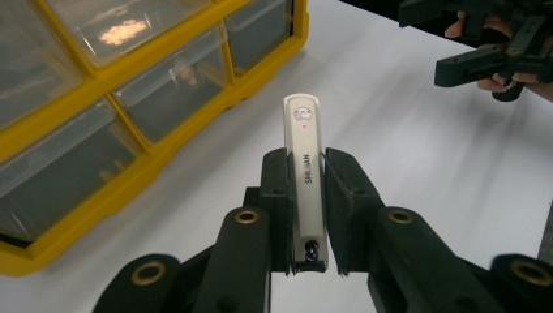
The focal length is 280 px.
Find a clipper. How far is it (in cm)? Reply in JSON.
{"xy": [301, 129], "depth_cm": 9.7}
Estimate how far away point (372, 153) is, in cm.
30.3
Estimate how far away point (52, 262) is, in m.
0.246
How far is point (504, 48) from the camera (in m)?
0.209
